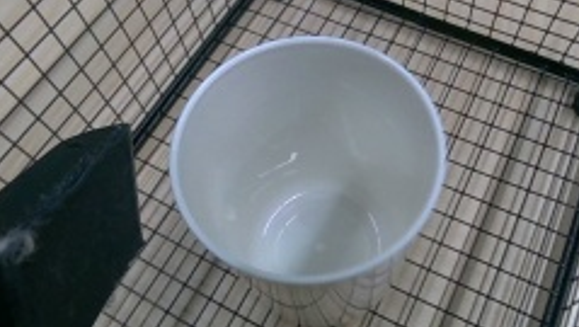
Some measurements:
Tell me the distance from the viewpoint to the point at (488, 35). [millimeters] Approximately 283 millimeters.
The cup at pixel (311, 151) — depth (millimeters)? Approximately 215 millimeters.
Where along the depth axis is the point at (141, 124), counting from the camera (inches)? Approximately 10.7 inches.
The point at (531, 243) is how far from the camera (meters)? Approximately 0.232 meters.
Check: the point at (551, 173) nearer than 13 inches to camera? Yes.
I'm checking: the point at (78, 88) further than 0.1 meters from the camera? Yes.
